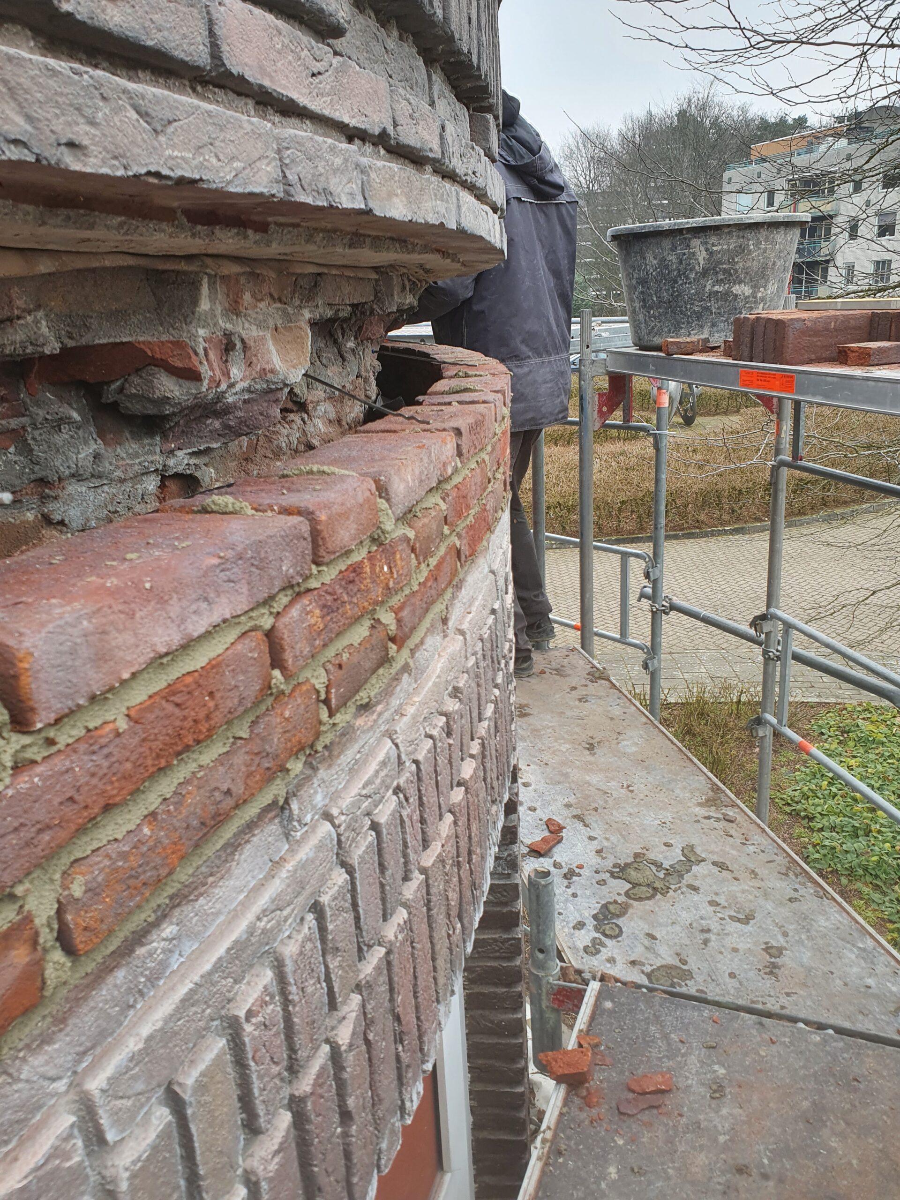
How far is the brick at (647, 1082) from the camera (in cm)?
123.0
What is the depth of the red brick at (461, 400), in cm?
111.1
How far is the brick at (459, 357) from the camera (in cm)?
193.3
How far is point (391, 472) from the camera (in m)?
0.731
